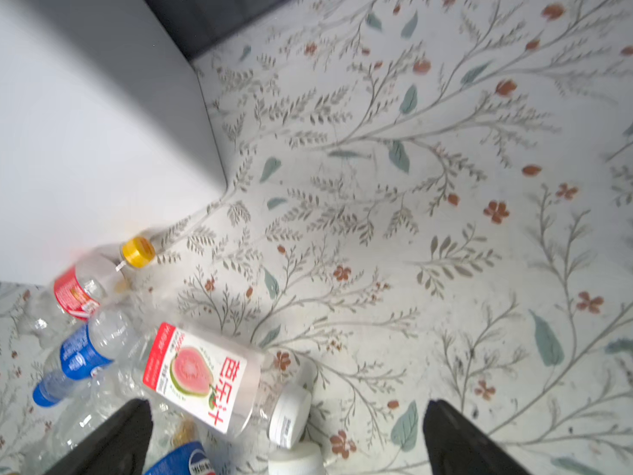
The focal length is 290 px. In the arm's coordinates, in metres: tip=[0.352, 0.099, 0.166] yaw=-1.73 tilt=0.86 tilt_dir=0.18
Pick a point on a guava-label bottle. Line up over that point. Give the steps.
Guava-label bottle: pixel (199, 378)
Spot straight below the gripper: (353, 378)
Gap right in the picture ~ -0.114 m
Gap up in the picture ~ 0.001 m
Picture right, in the arm's axes = (cos(yaw), sin(yaw)) = (cos(-1.73), sin(-1.73)) = (-0.159, -0.987)
Picture up, in the arm's axes = (-sin(yaw), cos(yaw)) = (0.987, -0.159)
Move = gap right * picture right + gap up * picture up = -0.114 * (-0.159, -0.987) + 0.001 * (0.987, -0.159) = (0.019, 0.112) m
Target = tip + move = (0.352, 0.099) + (0.019, 0.112) = (0.371, 0.211) m
Length of the move = sqrt(0.019**2 + 0.112**2) = 0.114 m
Lined up before moving (within 0.02 m)? 0.114 >= 0.02, so no
